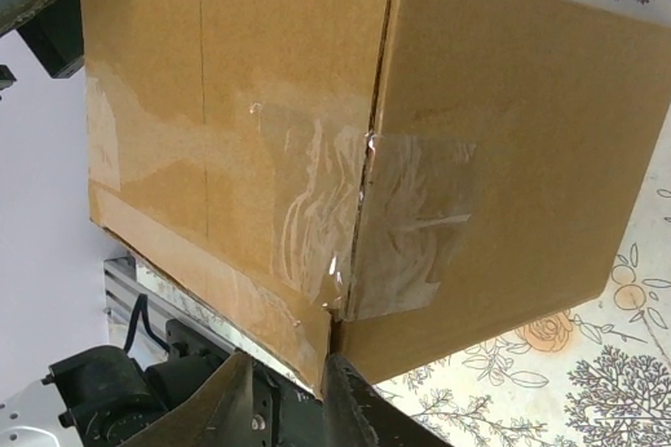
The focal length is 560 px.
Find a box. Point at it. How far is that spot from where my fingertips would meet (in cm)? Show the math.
Where the fingertips would meet: at (286, 365), depth ≈ 14.9 cm
Box: at (374, 141), depth ≈ 12.7 cm
Forward = object depth − fingertip depth = 12.7 − 14.9 = -2.2 cm
Right of the fingertips ≈ 2.0 cm
Down from the fingertips ≈ -5.4 cm
Total distance = √(forward² + right² + down²) = √((-2.2)² + 2.0² + (-5.4)²) = 6.2 cm
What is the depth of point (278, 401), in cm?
47.5
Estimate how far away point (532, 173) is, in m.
0.173
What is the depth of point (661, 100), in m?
0.209
